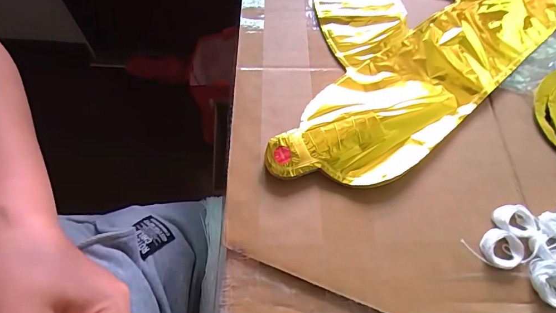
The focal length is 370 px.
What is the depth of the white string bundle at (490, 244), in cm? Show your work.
Endpoints: (461, 239), (513, 268)
Actual span ≈ 4.6 cm
Apparent span = √((513 - 461)² + (268 - 239)²) = 60 px
Distance from the camera = focal length × actual span / apparent span = 370 × 4.6 / 60 = 28.4 cm
